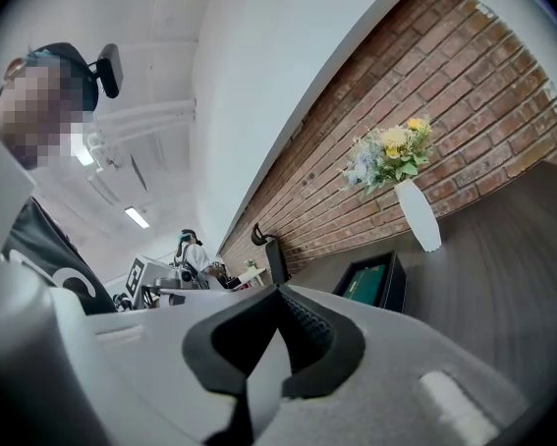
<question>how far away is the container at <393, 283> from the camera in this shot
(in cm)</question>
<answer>Looks like 22.3 centimeters.</answer>
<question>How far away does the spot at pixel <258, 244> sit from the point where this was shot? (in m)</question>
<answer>About 1.247 meters.</answer>
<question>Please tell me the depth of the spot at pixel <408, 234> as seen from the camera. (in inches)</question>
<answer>Depth: 18.2 inches.</answer>
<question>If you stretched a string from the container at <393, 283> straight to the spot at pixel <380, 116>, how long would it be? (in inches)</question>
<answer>That's roughly 21.3 inches.</answer>
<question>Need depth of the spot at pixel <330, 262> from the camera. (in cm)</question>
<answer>About 73.8 centimeters from the camera.</answer>
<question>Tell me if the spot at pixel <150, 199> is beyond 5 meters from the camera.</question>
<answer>No</answer>
